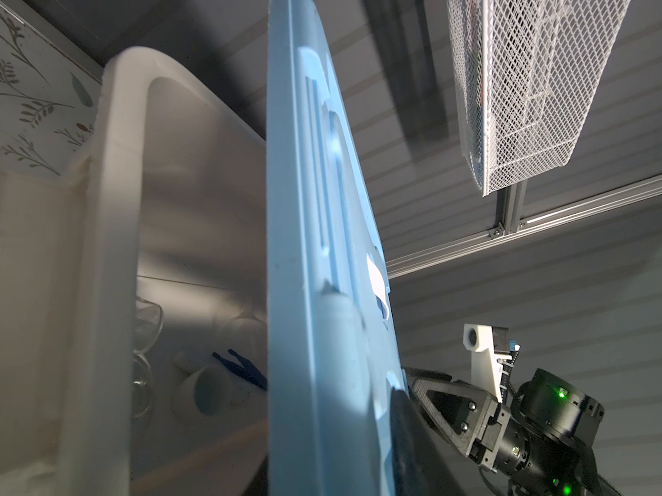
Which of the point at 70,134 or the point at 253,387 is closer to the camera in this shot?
the point at 70,134

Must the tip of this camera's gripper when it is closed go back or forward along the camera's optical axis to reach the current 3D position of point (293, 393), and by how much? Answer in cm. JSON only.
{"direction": "back", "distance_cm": 4.0}

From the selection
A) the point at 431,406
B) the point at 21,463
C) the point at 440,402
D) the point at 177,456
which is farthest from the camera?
the point at 440,402

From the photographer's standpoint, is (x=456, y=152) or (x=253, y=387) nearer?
(x=253, y=387)

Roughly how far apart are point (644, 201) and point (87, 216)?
3.151ft

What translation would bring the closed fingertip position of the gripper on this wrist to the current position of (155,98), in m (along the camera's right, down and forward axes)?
(-0.092, -0.120, 0.051)

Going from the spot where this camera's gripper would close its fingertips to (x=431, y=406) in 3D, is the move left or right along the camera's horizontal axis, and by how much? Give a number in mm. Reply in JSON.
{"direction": "right", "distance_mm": 105}

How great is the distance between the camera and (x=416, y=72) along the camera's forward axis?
0.364 m

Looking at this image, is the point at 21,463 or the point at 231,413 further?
the point at 231,413

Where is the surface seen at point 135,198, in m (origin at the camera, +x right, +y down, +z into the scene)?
(-0.074, -0.018, 0.112)

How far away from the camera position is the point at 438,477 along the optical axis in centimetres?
5.9

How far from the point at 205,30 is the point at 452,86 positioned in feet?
1.033

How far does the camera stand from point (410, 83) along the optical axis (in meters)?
0.377

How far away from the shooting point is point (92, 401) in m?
0.082

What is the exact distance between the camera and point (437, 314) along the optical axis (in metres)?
0.738

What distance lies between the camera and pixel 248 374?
1.134 feet

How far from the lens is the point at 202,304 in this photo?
0.325 metres

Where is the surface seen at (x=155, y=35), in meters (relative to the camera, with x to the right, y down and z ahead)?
(-0.188, -0.215, 0.316)

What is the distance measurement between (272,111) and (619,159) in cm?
77.7

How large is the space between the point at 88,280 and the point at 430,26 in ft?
1.286

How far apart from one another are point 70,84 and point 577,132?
0.523m

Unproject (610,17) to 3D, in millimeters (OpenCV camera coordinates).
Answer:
(221, -171, 205)

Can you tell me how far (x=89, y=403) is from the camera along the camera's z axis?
82mm

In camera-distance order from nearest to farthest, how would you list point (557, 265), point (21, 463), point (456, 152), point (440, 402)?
1. point (21, 463)
2. point (440, 402)
3. point (456, 152)
4. point (557, 265)

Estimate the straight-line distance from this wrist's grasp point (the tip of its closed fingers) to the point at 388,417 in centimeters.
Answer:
1.7

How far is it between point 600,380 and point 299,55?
0.787 metres

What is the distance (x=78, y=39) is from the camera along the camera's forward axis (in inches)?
12.38
